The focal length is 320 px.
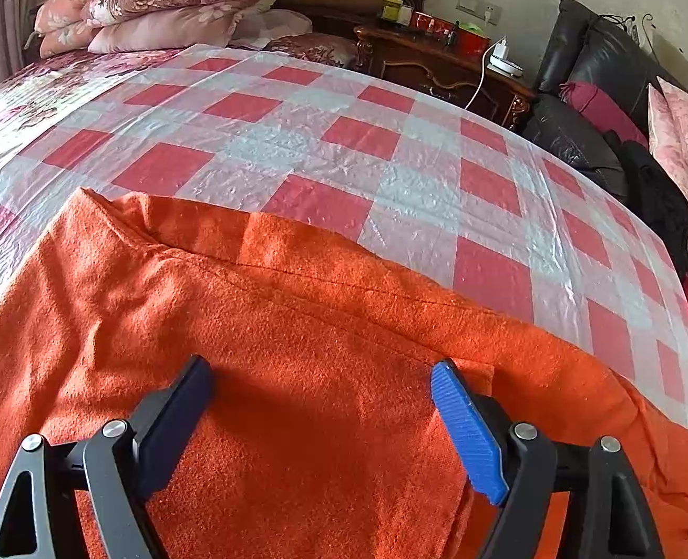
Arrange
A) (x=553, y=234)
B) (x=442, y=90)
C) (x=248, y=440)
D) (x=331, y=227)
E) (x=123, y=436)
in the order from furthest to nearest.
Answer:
(x=442, y=90) > (x=553, y=234) > (x=331, y=227) > (x=248, y=440) > (x=123, y=436)

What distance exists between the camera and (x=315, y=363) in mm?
108

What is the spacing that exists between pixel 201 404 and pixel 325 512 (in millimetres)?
53

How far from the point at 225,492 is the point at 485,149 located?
0.332 metres

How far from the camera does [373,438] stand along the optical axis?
9.9 cm

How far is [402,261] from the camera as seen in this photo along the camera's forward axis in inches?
6.69

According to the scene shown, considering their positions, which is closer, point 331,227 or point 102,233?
point 102,233

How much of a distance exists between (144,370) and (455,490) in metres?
0.116

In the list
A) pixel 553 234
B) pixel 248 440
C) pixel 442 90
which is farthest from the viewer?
pixel 442 90

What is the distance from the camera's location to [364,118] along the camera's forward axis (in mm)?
265

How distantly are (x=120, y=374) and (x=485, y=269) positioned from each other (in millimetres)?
189

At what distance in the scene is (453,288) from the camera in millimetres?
166

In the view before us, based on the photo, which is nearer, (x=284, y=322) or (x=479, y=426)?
(x=479, y=426)

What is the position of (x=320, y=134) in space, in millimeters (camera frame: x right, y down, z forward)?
(-17, -113, 235)

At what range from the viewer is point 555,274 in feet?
0.630

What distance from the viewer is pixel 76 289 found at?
4.16 inches

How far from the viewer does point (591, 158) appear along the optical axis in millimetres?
454

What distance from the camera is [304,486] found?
0.286 feet

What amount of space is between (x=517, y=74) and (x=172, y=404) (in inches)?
45.53

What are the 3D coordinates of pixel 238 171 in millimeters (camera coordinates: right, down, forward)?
(-67, -70, 192)

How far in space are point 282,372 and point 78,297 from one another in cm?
9.6

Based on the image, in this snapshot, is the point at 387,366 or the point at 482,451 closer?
the point at 482,451

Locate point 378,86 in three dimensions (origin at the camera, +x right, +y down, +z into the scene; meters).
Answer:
(0.043, -0.224, 0.329)
